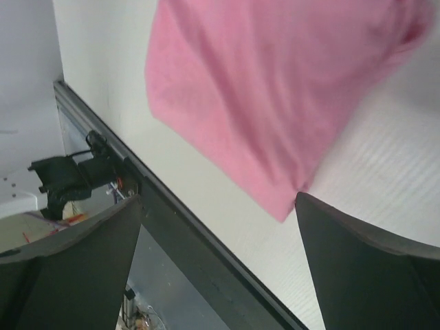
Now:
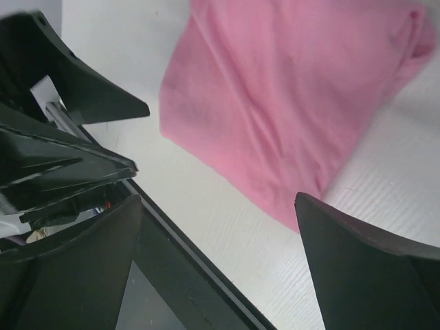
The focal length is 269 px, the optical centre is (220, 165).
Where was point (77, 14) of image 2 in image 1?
out of view
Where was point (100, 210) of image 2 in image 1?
[114, 186]
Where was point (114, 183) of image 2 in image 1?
[122, 160]
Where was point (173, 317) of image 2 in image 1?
[186, 280]
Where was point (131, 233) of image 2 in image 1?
on the gripper
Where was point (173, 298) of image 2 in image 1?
[184, 263]
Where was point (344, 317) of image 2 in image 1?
on the gripper
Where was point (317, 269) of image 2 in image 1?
on the gripper
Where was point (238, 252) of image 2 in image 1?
[236, 225]
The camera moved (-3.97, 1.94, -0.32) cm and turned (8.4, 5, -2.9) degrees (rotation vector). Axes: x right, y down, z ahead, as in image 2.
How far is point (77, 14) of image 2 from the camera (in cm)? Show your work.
Same point in image 1: out of view, so can't triangulate
Estimated depth ≈ 48.9 cm
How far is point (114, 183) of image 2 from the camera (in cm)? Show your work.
Same point in image 1: (122, 160)
Lens distortion: small
Corrected for the turn = (122, 160) rotated by (-8.4, -5, 2.9) degrees = (93, 194)
Parallax in x = 93 − 114 = -21 px
Pixels from centre = 93 − 220 = -127 px
Depth = (focal length × move right − pixels from centre × move ahead) / parallax = (269 × (-3.97) − (-127) × (-0.32)) / (-21) = (-1067.93 − 40.64) / (-21) = -1108.57 / (-21) = 52.8 cm
